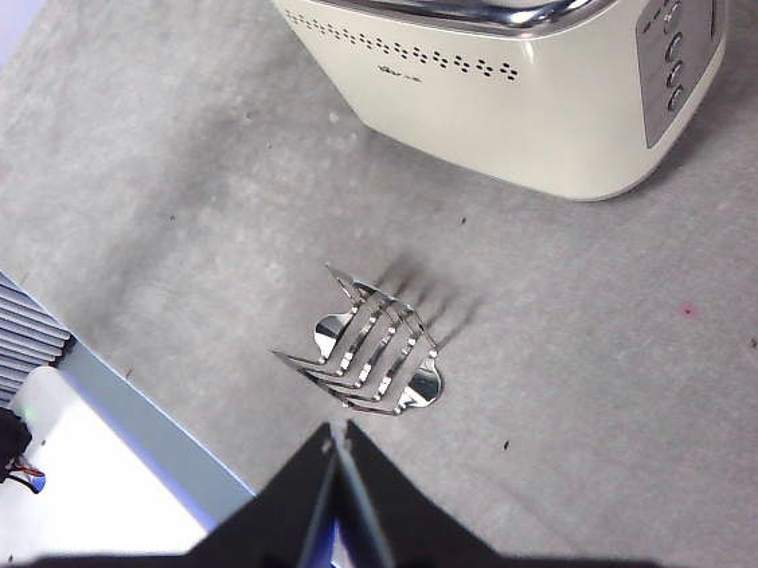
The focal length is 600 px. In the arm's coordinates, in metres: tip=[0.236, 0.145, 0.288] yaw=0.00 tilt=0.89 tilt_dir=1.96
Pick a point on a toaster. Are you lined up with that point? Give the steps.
Toaster: at (530, 74)
Going straight down, the gripper lands at: (539, 556)
Error right in the image ~ 0.043 m
Error up in the image ~ 0.200 m
Image right, in the arm's axes = (cos(yaw), sin(yaw)) = (cos(0.00), sin(0.00)) = (1.000, 0.000)
Image up, in the arm's axes = (-sin(yaw), cos(yaw)) = (0.000, 1.000)
Move = error right * image right + error up * image up = 0.043 * (1.000, 0.000) + 0.200 * (0.000, 1.000) = (0.043, 0.200) m
Goal = tip + move = (0.236, 0.145) + (0.043, 0.200) = (0.279, 0.345) m
Distance to move = sqrt(0.043**2 + 0.200**2) = 0.205 m
Lined up (within 0.02 m)? 0.205 >= 0.02, so no
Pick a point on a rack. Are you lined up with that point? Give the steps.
Rack: at (371, 352)
Going straight down, the gripper lands at: (539, 556)
Error right in the image ~ -0.102 m
Error up in the image ~ 0.141 m
Image right, in the arm's axes = (cos(yaw), sin(yaw)) = (cos(0.00), sin(0.00)) = (1.000, 0.000)
Image up, in the arm's axes = (-sin(yaw), cos(yaw)) = (0.000, 1.000)
Move = error right * image right + error up * image up = -0.102 * (1.000, 0.000) + 0.141 * (0.000, 1.000) = (-0.102, 0.141) m
Goal = tip + move = (0.236, 0.145) + (-0.102, 0.141) = (0.134, 0.286) m
Distance to move = sqrt((-0.102)**2 + 0.141**2) = 0.174 m
Lined up (within 0.02 m)? 0.174 >= 0.02, so no
